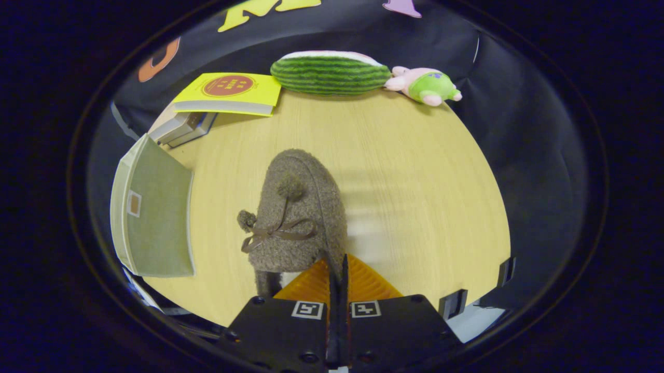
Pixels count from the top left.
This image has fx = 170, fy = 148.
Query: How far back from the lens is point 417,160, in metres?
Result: 0.287
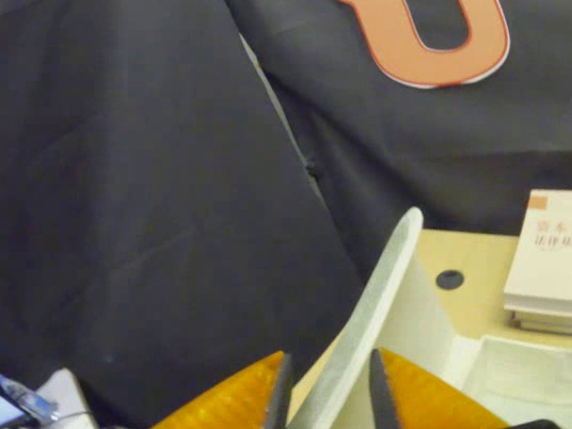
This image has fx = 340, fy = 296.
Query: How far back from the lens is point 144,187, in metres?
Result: 0.722
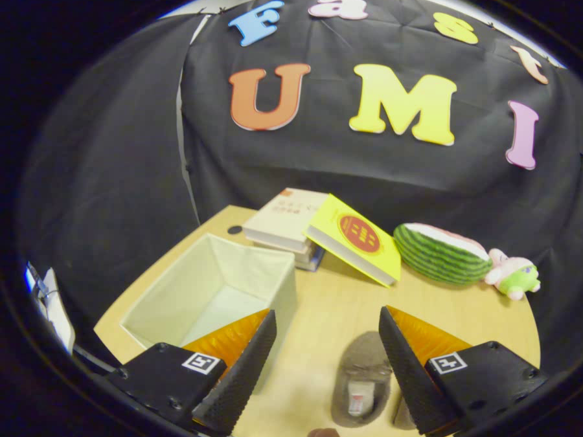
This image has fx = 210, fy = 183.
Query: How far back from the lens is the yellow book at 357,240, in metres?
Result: 0.451
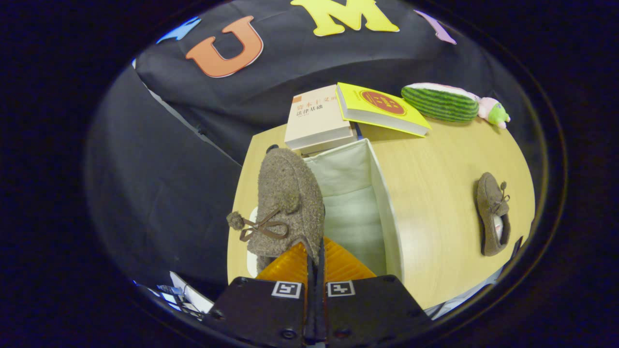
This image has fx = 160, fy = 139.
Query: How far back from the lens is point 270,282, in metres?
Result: 0.065
